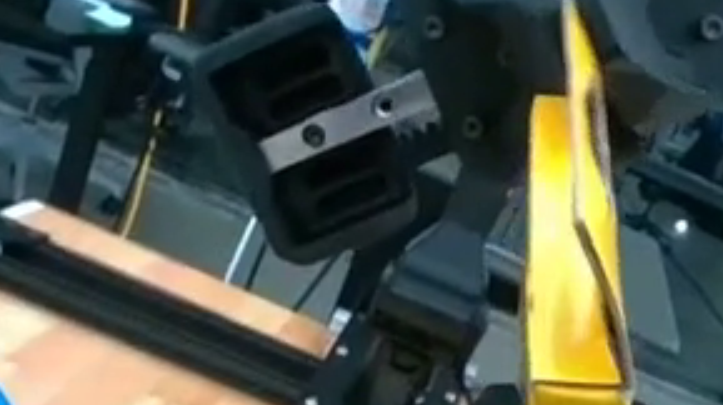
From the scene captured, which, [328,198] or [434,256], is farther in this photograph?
[434,256]

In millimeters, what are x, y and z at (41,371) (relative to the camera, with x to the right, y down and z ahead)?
(-225, 121, 599)

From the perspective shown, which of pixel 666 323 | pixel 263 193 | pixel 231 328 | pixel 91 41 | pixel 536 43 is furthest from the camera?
pixel 91 41

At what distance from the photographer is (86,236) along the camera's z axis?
0.82m

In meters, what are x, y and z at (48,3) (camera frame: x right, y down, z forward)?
(-0.749, -0.477, 2.143)

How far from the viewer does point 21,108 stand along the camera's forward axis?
3.35 m

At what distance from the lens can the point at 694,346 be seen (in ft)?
11.45

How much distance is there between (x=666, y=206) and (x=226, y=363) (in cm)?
316.9

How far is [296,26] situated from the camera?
8.49 inches

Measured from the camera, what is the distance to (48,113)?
124.82 inches

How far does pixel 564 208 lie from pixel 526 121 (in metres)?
0.10

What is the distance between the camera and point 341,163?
22.8 cm

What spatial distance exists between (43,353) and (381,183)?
47.4 centimetres

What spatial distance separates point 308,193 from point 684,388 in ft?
12.24

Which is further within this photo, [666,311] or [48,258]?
[666,311]

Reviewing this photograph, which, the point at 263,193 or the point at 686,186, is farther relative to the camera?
the point at 686,186

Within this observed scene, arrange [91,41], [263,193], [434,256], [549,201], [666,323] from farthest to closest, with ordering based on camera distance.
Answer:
[91,41] > [666,323] > [434,256] > [263,193] > [549,201]

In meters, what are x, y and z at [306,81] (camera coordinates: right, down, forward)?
(-0.013, -0.031, 0.220)

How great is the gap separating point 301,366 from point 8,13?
1.77 metres

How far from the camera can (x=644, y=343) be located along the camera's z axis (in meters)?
1.00

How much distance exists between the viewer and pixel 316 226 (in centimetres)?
22.6

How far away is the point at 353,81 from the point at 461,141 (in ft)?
0.12

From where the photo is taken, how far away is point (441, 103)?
0.20 meters
